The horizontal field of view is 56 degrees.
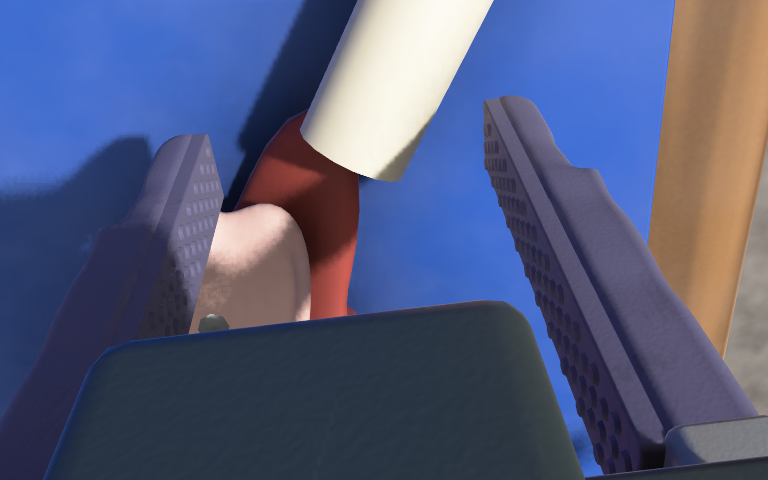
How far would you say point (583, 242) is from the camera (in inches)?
4.33

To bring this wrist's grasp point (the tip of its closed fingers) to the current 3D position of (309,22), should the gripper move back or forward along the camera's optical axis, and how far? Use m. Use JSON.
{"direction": "forward", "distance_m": 0.025}

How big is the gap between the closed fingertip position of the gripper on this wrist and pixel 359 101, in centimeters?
1.1

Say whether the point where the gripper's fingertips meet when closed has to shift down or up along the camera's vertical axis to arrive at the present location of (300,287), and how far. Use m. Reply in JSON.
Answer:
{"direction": "down", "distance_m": 0.033}

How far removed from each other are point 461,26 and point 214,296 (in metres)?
0.09

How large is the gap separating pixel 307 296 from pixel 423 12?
0.259ft

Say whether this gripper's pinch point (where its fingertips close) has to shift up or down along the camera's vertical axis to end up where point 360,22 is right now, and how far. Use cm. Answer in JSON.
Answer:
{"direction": "up", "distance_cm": 2.7}

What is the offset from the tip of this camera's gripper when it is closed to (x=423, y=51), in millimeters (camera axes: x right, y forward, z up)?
(16, -10, 20)

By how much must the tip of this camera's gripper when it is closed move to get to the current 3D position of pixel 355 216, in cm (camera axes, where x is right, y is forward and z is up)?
(0.0, 3.0, -1.5)

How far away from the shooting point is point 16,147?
0.21 m

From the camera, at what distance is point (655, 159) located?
22.1 cm

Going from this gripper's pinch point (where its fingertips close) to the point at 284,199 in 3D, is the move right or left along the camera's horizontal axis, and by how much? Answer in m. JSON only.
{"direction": "left", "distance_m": 0.019}

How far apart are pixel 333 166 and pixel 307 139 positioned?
21mm

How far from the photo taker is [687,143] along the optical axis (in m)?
0.22

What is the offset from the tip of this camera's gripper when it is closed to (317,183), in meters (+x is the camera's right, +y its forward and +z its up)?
(-0.010, 0.026, -0.006)

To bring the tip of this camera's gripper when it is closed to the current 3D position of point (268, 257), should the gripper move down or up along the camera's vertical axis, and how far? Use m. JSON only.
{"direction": "down", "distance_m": 0.025}

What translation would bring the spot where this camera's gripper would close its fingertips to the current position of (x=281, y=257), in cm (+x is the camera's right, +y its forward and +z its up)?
(-1.8, 1.6, -2.5)

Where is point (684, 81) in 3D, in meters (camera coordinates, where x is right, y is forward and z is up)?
(0.087, 0.210, 0.046)

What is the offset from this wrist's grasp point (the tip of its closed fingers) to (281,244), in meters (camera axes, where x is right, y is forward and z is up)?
(-0.018, 0.017, -0.022)

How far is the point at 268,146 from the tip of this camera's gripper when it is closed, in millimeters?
40
